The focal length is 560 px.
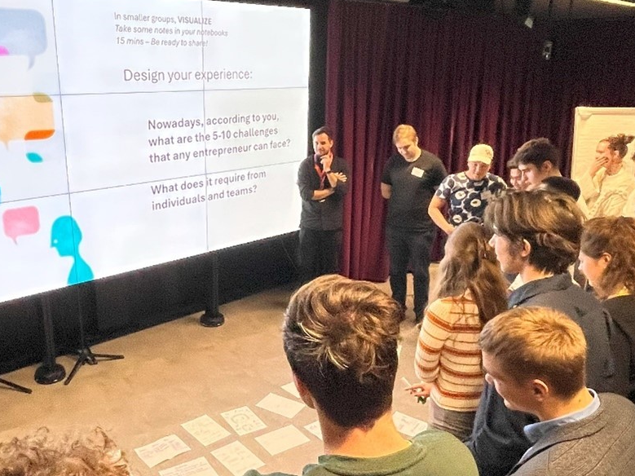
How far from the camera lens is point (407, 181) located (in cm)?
425

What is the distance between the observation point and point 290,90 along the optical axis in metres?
4.36

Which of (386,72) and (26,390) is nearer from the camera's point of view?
(26,390)

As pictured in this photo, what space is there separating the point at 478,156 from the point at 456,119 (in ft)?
8.37

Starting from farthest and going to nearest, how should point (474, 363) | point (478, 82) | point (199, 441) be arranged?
point (478, 82), point (199, 441), point (474, 363)

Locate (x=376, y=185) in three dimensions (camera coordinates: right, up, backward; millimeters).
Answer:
(526, 499, -5389)

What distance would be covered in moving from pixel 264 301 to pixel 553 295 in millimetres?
3272

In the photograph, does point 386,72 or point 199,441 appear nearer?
point 199,441

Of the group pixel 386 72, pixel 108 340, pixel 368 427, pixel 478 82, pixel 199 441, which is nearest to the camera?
pixel 368 427

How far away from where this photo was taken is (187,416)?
3020 millimetres

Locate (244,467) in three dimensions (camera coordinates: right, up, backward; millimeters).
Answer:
(-359, -1090, -2634)

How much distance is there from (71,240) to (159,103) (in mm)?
1039

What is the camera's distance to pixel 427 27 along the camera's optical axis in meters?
5.59

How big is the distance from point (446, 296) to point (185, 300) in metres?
2.96

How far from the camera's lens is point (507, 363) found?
49.6 inches

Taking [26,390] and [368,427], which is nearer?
[368,427]

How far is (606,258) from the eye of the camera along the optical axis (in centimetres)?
174

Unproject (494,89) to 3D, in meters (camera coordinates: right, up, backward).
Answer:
(1.94, 1.67, -6.55)

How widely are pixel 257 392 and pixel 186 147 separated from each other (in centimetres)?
166

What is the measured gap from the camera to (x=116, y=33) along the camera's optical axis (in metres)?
3.18

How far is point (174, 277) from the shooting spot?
167 inches

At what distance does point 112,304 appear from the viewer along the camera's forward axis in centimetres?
387

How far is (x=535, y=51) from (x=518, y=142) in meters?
1.09
